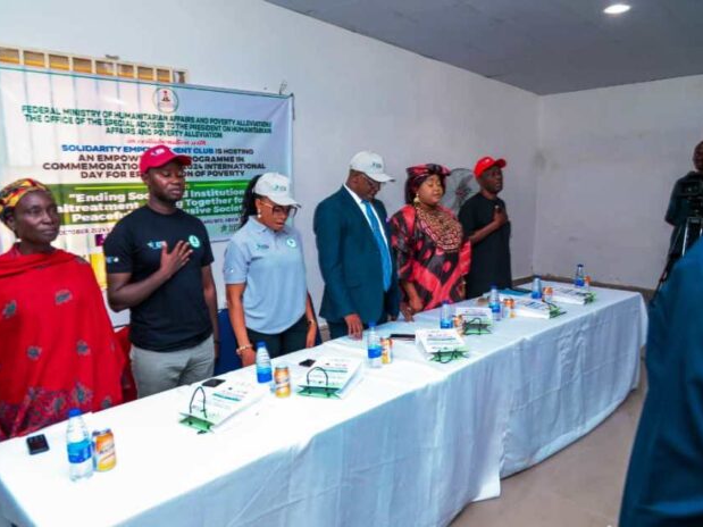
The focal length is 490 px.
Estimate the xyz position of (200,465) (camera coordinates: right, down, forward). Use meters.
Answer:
(-0.34, 0.46, 1.10)

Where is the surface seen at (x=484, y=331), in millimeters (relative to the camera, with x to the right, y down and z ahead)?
(562, 286, 2109)

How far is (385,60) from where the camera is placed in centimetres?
425

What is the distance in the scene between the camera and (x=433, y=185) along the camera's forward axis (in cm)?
244

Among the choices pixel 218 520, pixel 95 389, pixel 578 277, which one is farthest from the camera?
pixel 578 277

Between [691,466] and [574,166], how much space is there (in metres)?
6.54

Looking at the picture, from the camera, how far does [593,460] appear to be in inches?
91.4

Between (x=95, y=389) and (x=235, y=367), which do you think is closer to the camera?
(x=95, y=389)

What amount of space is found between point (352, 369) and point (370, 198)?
887 millimetres

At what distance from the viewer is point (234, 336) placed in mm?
2100

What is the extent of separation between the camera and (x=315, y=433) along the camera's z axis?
125 cm

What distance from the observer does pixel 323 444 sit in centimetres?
128

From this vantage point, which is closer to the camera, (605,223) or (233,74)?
(233,74)

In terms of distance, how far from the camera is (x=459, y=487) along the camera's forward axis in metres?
1.80

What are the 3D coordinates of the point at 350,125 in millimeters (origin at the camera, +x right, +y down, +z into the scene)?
(-10, -1117, 3997)

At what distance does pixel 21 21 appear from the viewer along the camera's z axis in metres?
2.34

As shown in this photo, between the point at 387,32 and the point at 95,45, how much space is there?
7.34 ft

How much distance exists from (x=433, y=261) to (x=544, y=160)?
16.0 feet

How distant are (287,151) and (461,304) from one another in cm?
175

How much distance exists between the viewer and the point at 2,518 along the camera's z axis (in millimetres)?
1117

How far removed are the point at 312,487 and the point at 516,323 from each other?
133 cm

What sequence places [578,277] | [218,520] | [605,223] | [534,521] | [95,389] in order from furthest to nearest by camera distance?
[605,223]
[578,277]
[534,521]
[95,389]
[218,520]

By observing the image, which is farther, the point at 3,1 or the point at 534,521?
the point at 3,1
